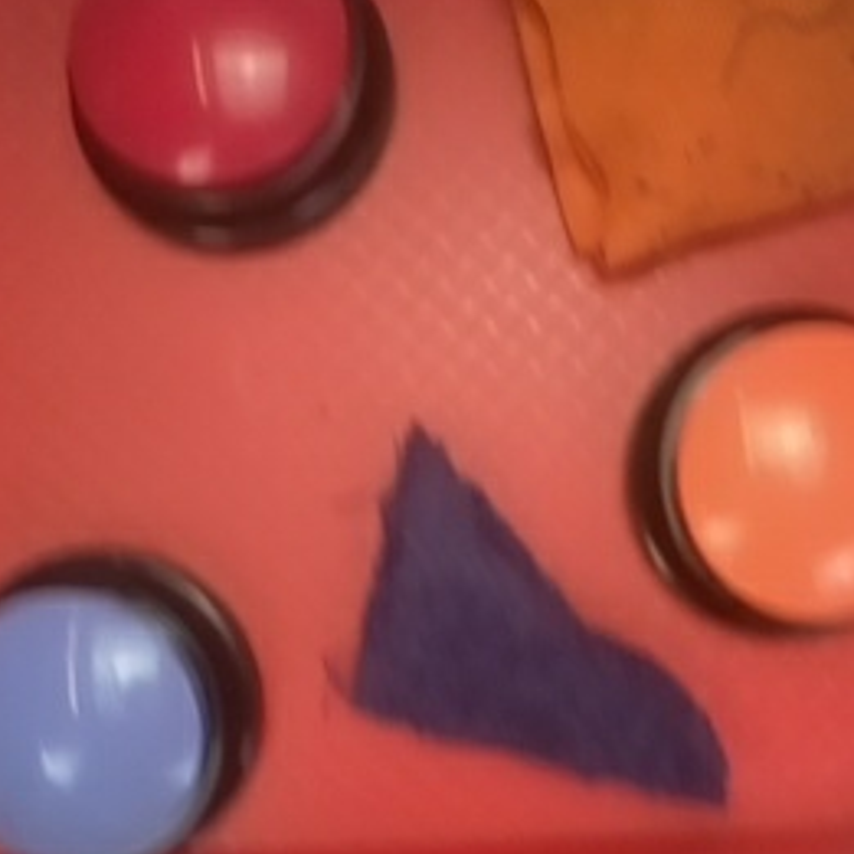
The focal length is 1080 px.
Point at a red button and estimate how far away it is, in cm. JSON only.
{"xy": [211, 31], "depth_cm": 25.1}
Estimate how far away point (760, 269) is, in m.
0.291
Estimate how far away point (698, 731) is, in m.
0.285
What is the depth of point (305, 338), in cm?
29.2
